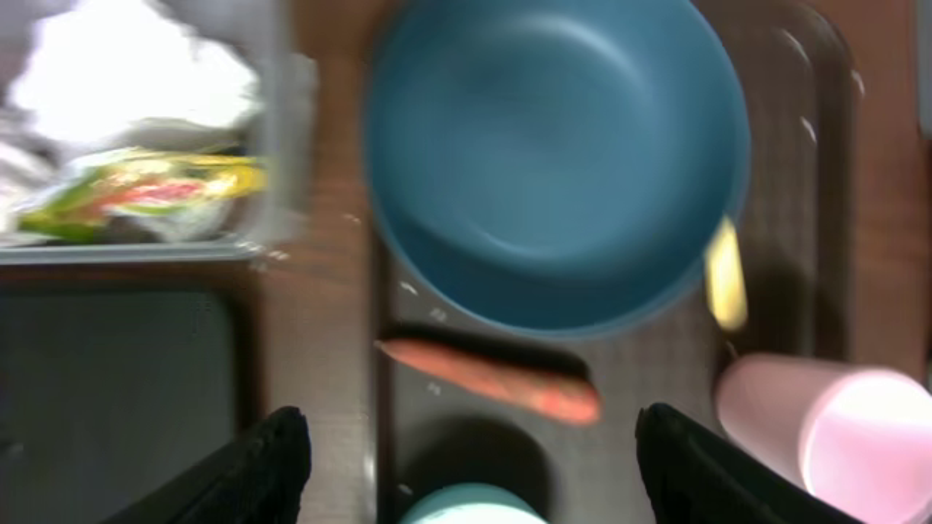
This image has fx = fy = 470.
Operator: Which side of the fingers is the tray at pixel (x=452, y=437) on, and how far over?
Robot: Relative to the jaws, the side-to-side position of the tray at pixel (x=452, y=437) is 1.0cm to the left.
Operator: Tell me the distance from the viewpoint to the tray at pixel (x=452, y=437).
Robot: From the look of it, the tray at pixel (x=452, y=437) is 28.5cm from the camera.
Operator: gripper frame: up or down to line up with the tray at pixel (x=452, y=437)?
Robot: In the gripper frame, the vertical direction toward the tray at pixel (x=452, y=437) is down.
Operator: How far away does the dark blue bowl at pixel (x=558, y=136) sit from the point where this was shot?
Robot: The z-distance from the camera to the dark blue bowl at pixel (x=558, y=136) is 28.8cm.
